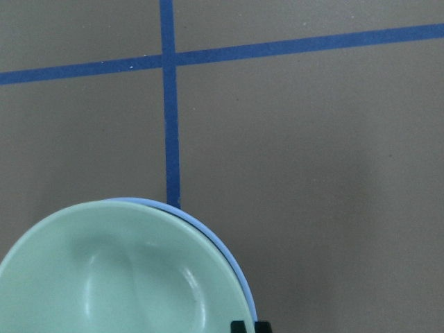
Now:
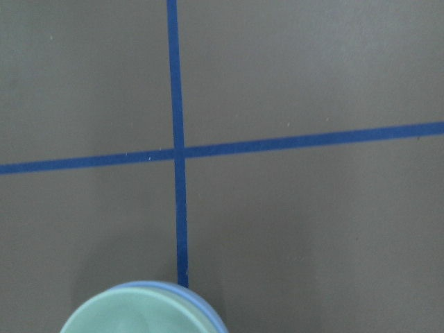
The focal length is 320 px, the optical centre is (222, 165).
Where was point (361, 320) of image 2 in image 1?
[392, 255]
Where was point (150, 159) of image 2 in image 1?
[133, 67]
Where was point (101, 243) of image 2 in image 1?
[70, 171]
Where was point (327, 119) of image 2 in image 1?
[352, 16]
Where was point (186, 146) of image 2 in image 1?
[177, 51]
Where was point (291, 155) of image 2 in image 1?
[308, 59]
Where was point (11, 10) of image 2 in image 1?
out of view
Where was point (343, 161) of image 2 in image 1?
[372, 66]
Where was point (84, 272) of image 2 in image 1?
[48, 207]
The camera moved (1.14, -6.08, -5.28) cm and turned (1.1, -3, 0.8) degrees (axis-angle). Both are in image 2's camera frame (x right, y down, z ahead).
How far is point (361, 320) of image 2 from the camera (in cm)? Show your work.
Match in image 1: (392, 255)
Lens distortion: small
Without the rotation = (392, 255) rotated by (-1.1, 3, -0.8) degrees = (417, 262)
Shift in y = 262 − 320 = -58 px
Pixels from centre = 262 − 165 = 97 px
Depth = (focal length × move down − pixels from centre × move ahead) ÷ shift = (320 × (-6.08) − 97 × (-5.28)) ÷ (-58) = (-1945.6 − (-512.16)) ÷ (-58) = -1433.44 ÷ (-58) = 24.7 cm
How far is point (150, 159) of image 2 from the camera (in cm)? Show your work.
Match in image 1: (133, 67)
Lens distortion: small
Without the rotation = (133, 67) rotated by (-1.1, 3, -0.8) degrees = (150, 76)
Shift in y = 76 − 159 = -83 px
Pixels from centre = 76 − 165 = -89 px
Depth = (focal length × move down − pixels from centre × move ahead) ÷ shift = (320 × (-6.08) − (-89) × (-5.28)) ÷ (-83) = (-1945.6 − 469.92) ÷ (-83) = -2415.52 ÷ (-83) = 29.1 cm
